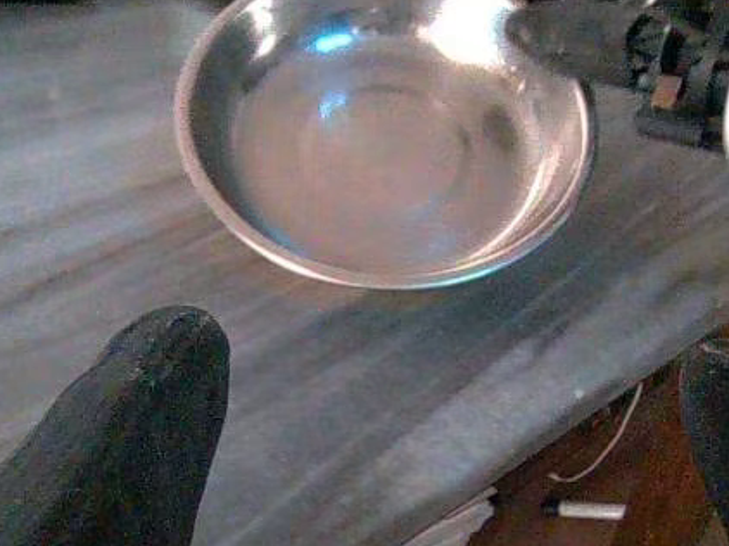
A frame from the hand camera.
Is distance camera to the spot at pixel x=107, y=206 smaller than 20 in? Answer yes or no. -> Yes
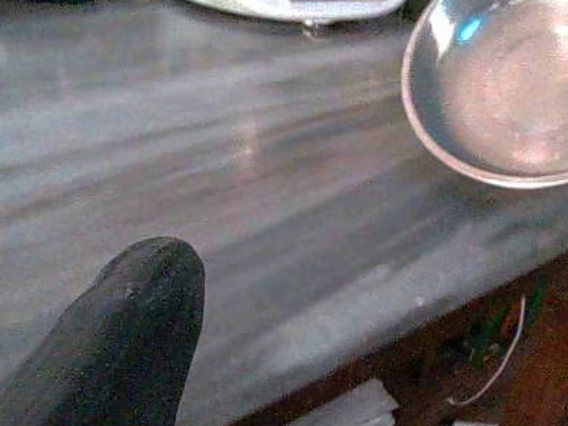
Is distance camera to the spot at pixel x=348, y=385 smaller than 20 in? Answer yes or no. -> Yes
